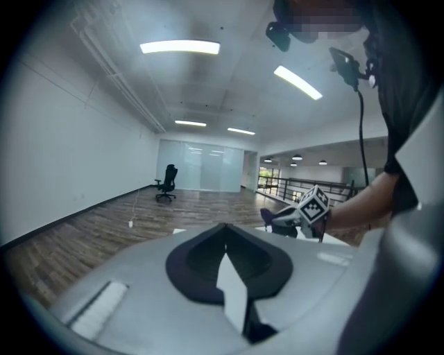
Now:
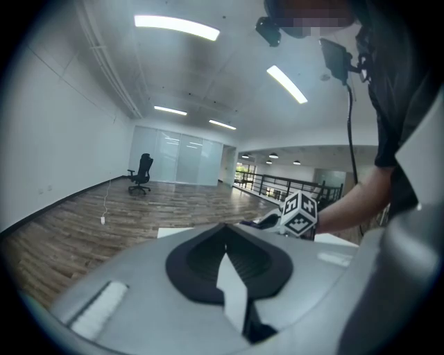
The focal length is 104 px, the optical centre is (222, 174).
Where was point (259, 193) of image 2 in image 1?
[283, 198]
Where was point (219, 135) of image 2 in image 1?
[239, 141]
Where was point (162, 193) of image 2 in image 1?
[187, 200]
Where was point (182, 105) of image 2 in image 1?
[201, 117]
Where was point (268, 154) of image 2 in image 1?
[291, 157]
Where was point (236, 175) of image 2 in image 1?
[260, 180]
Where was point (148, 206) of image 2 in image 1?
[173, 212]
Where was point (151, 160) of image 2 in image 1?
[176, 170]
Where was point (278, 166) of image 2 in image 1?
[304, 168]
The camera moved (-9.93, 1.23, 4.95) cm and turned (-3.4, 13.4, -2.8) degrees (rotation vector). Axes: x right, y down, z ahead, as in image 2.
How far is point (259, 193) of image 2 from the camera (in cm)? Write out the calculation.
Same point in image 1: (283, 198)
Lens distortion: too large to triangulate
Depth ≈ 439.2 cm
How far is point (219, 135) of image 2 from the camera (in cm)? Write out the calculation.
Same point in image 1: (239, 141)
Lens distortion: small
With the camera's turn undone = (239, 141) rotated by (3.4, -13.4, 2.8) degrees = (216, 135)
Disparity in x = 216 − 219 = -3 px, too small to triangulate
Depth ≈ 502.0 cm
